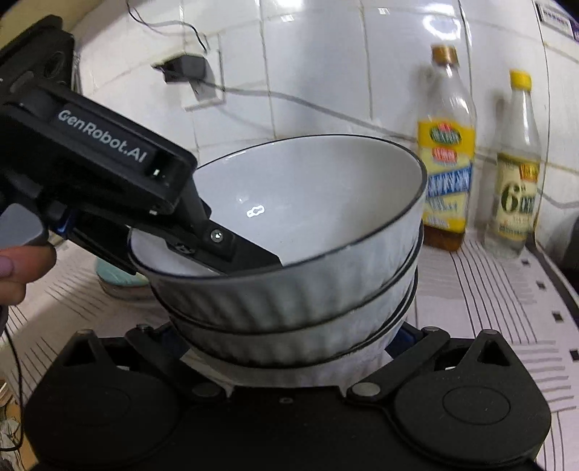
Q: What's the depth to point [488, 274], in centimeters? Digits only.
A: 23.9
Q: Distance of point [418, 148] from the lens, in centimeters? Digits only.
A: 26.6
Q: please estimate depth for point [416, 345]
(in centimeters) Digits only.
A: 7.3
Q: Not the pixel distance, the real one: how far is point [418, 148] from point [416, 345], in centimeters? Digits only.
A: 26.3
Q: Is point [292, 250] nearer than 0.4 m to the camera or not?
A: Yes
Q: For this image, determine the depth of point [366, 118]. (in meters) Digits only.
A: 0.322
